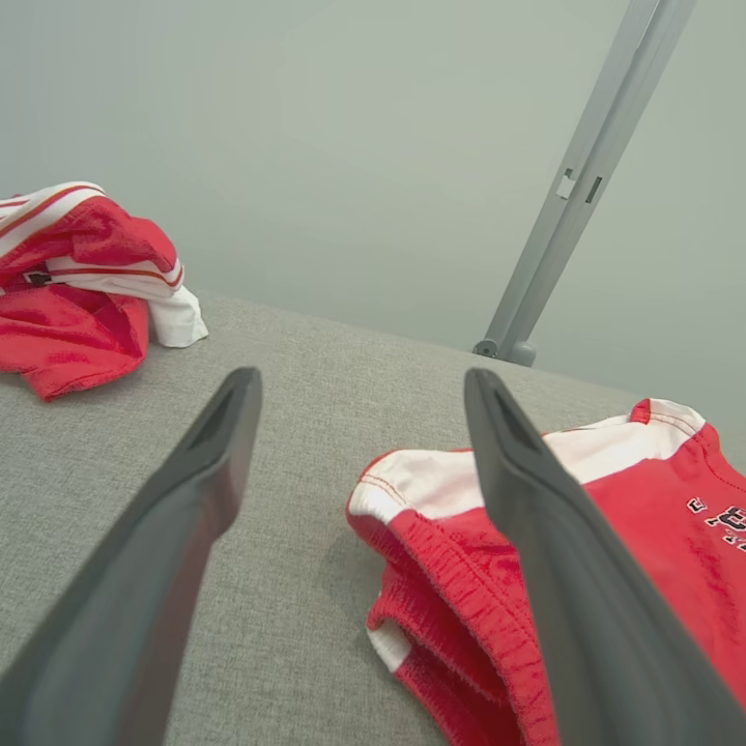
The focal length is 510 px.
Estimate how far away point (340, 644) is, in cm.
19.6
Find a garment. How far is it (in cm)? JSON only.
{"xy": [36, 276], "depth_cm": 29.8}
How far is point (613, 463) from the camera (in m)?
0.303
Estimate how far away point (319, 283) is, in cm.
67.4
